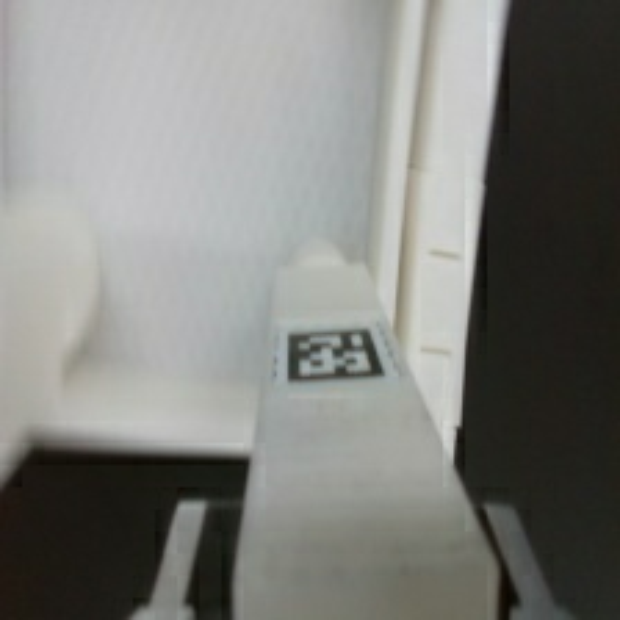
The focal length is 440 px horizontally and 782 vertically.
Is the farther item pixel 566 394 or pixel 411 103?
pixel 566 394

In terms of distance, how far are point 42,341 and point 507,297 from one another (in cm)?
19.0

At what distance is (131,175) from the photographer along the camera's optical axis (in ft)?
0.555

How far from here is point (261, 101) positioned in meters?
0.168

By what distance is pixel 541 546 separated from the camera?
0.662ft

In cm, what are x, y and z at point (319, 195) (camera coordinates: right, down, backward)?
(0.2, -2.5, -17.4)

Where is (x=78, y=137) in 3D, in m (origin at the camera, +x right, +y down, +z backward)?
(-0.089, -0.036, -0.166)

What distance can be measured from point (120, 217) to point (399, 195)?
0.107 metres

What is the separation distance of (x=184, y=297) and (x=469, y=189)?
4.35 inches

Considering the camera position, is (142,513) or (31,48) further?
(142,513)

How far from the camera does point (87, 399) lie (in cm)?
17.8

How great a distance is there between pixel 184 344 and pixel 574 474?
175 mm

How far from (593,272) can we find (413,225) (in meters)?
0.093

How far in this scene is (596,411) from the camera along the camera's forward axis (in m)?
0.196

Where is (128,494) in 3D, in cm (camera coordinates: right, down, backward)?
(-8.0, 4.6, -18.8)

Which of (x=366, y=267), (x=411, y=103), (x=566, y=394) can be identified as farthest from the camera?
(x=566, y=394)

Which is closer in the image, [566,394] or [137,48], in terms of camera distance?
[137,48]

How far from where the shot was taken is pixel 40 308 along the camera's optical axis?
17.2cm

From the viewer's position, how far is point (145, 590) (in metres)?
0.194

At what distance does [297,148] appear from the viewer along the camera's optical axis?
0.561 ft

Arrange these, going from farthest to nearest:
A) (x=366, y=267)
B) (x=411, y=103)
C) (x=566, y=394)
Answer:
1. (x=566, y=394)
2. (x=366, y=267)
3. (x=411, y=103)

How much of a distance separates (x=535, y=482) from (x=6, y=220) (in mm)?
228

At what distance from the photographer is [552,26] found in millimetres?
175
